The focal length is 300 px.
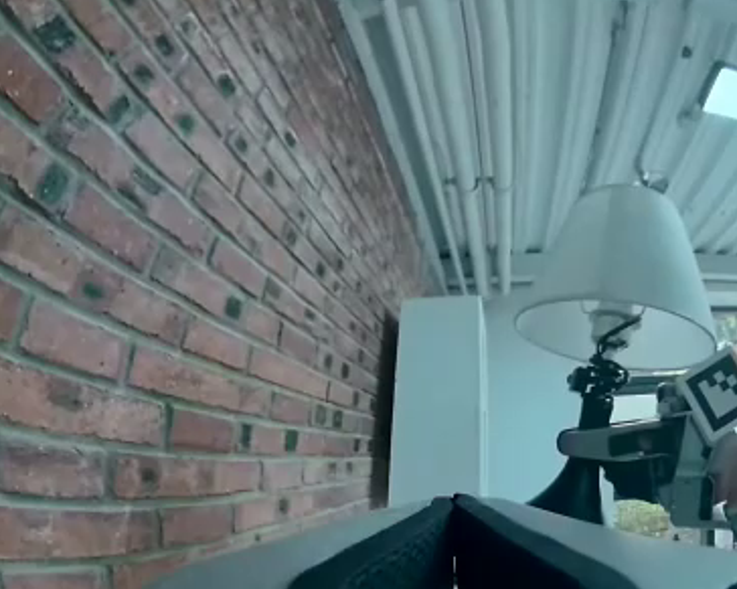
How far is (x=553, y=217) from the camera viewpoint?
6.048 ft

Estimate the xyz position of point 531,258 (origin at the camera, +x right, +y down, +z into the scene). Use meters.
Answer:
(1.243, -0.320, 2.170)

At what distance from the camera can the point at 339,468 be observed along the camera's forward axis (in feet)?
2.155

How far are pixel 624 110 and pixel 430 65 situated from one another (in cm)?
100.7

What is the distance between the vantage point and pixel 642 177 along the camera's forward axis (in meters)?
1.023

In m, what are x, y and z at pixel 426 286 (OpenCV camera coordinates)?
(0.307, -0.048, 1.640)

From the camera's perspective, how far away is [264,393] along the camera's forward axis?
49.1 cm

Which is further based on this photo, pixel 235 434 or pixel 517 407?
pixel 517 407

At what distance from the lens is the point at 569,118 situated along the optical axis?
1231mm

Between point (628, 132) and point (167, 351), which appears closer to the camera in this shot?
point (167, 351)

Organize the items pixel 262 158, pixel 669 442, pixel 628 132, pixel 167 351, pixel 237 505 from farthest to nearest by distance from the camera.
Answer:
pixel 628 132, pixel 262 158, pixel 237 505, pixel 167 351, pixel 669 442

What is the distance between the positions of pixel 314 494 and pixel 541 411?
5.628ft

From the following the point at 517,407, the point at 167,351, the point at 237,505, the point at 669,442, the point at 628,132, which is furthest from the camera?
the point at 517,407

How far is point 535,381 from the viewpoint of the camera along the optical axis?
1.793 m

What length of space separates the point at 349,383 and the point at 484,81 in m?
1.045

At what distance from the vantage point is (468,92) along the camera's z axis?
1039 millimetres

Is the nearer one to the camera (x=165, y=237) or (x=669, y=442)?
(x=669, y=442)

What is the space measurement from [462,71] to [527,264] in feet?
5.368

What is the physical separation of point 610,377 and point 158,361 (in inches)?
19.60

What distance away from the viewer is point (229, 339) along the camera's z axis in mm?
444

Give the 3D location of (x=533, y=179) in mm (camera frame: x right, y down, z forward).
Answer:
(933, -719, 1618)

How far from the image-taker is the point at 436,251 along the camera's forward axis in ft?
6.245

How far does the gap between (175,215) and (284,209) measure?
235 millimetres
